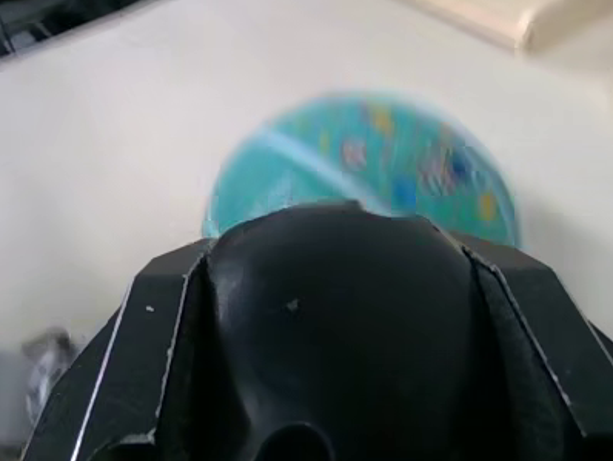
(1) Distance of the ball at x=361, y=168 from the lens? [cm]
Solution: 29.2 cm
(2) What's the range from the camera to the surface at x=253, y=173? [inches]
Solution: 12.6 in
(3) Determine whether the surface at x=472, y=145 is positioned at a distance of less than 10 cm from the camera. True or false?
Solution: false
